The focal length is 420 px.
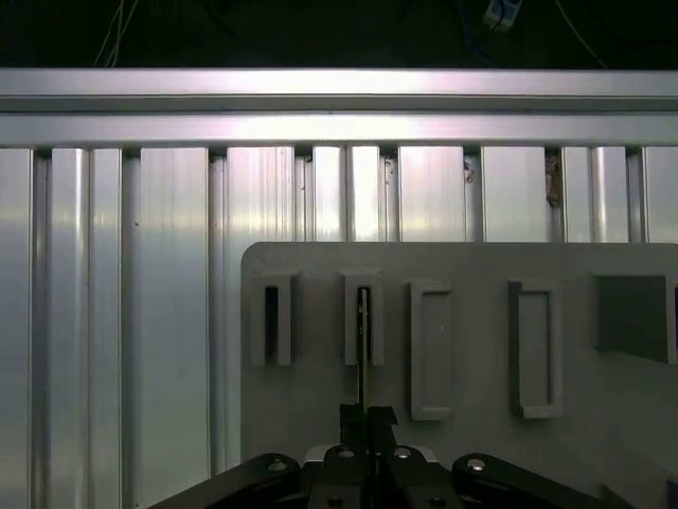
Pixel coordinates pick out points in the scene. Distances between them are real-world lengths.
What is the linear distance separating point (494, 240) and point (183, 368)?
15.4 cm

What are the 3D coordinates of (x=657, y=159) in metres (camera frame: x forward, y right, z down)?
(0.201, 0.155, -0.049)

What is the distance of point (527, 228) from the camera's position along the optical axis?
0.645 feet

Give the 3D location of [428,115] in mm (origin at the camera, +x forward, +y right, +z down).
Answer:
(199, 43, -69)

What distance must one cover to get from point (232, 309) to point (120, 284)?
52mm

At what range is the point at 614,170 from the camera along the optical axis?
200 millimetres

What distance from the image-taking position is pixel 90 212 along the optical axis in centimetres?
19.2

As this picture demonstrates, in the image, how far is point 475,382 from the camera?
18.6 centimetres

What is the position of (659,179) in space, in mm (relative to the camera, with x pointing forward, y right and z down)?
(201, 156, -39)

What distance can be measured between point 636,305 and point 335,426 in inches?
5.21

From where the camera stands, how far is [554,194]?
202mm

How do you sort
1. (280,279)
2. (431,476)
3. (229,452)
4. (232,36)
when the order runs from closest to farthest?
1. (431,476)
2. (280,279)
3. (229,452)
4. (232,36)

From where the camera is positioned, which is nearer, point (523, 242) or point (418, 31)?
point (523, 242)

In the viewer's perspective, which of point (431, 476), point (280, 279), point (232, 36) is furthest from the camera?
point (232, 36)

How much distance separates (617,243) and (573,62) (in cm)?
111.1

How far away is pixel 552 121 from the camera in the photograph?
20.0 centimetres

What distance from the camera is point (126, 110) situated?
0.636 ft

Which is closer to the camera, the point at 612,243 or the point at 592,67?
the point at 612,243

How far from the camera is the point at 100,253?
191mm

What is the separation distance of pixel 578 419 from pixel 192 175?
20.8cm

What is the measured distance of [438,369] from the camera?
177 mm

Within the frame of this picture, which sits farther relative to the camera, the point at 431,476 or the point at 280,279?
the point at 280,279

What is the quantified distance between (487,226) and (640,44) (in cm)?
125.0
